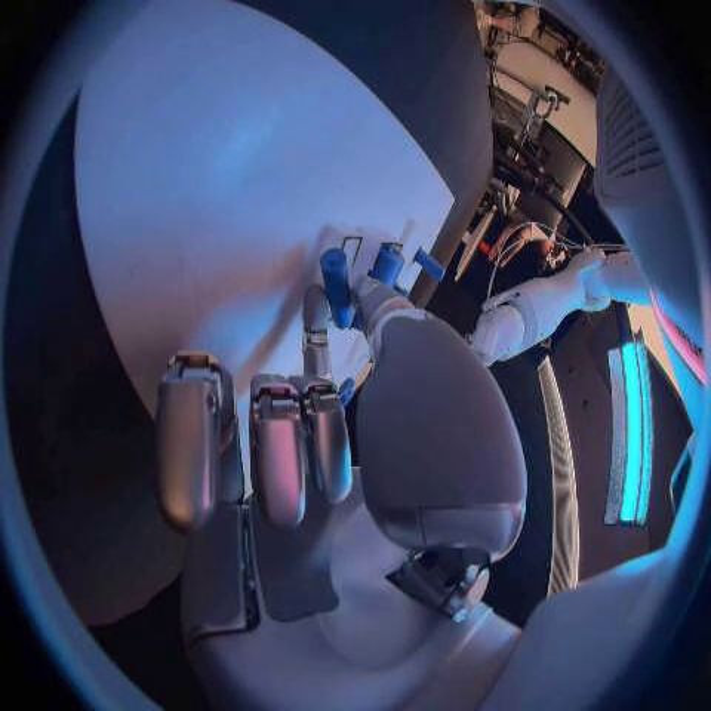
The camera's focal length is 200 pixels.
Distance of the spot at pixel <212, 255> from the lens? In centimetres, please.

Approx. 6.5cm

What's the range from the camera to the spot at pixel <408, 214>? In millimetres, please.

Approx. 171mm

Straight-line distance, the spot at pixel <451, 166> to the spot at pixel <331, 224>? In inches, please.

Approx. 7.9in

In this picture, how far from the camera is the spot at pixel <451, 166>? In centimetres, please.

Approx. 18.6cm

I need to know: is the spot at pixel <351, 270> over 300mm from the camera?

No

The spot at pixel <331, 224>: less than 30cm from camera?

Yes

